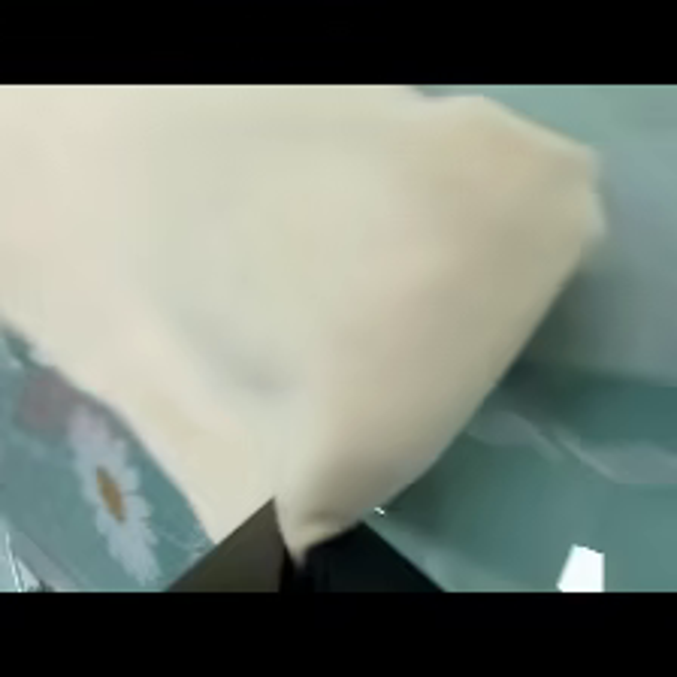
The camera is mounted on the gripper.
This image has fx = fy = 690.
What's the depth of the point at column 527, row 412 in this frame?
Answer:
Roughly 15.7 cm.
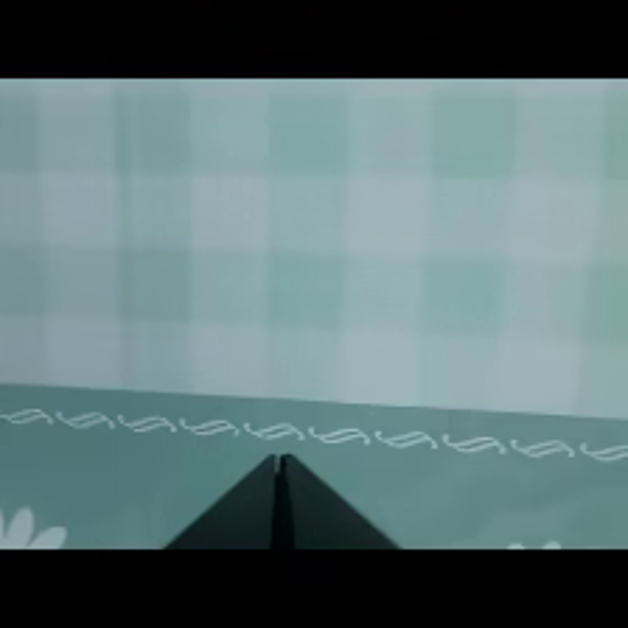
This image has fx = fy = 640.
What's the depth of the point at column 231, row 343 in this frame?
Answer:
Roughly 35.9 cm.
